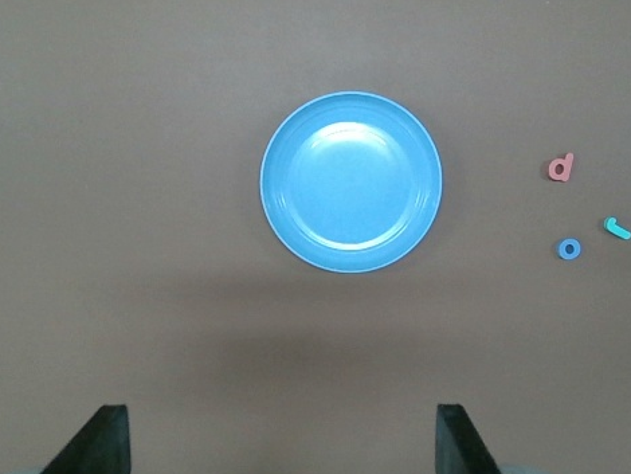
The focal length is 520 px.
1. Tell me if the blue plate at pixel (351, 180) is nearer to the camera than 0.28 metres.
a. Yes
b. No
b
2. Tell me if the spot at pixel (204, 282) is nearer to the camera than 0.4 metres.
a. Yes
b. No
b
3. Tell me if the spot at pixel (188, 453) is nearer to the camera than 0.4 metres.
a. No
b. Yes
a
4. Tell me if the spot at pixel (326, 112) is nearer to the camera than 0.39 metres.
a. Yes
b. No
b
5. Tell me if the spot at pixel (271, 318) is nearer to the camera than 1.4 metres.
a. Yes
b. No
a
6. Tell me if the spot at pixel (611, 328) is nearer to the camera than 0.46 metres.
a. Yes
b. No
b
